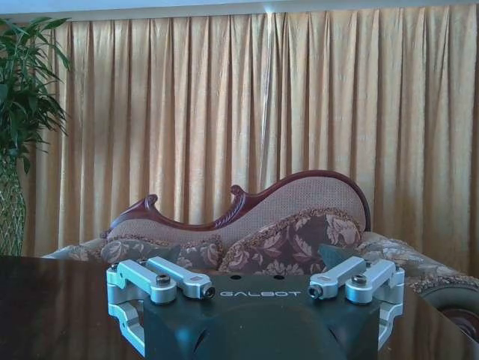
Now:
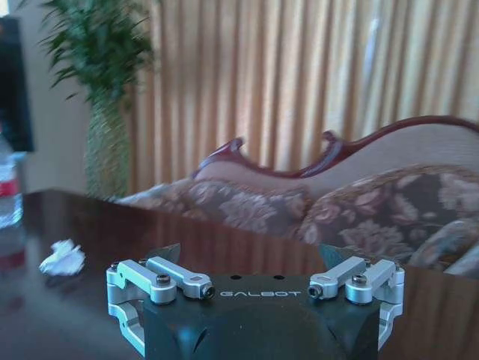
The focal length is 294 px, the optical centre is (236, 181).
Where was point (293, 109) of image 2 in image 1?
[202, 167]
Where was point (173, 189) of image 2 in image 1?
[82, 250]
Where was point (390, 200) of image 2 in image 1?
[290, 241]
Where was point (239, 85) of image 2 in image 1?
[150, 146]
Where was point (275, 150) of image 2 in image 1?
[188, 206]
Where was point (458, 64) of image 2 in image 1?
[327, 132]
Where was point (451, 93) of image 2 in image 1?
[326, 154]
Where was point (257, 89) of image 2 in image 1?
[168, 150]
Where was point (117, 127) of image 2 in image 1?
[11, 188]
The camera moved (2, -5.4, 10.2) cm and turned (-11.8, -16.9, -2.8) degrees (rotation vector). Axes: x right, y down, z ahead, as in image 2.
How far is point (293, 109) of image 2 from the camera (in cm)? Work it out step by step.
In image 1: (202, 167)
Lens distortion: small
Corrected for the turn = (202, 167) rotated by (11.8, 16.9, 2.8) degrees = (292, 104)
Shift in y = 104 - 109 = -5 px, too small to triangulate
Estimated depth ≈ 221.9 cm
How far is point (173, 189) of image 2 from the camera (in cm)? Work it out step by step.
In image 1: (82, 250)
Lens distortion: small
Corrected for the turn = (82, 250) rotated by (11.8, 16.9, 2.8) degrees = (181, 180)
Shift in y = 180 - 189 = -9 px, too small to triangulate
Estimated depth ≈ 174.8 cm
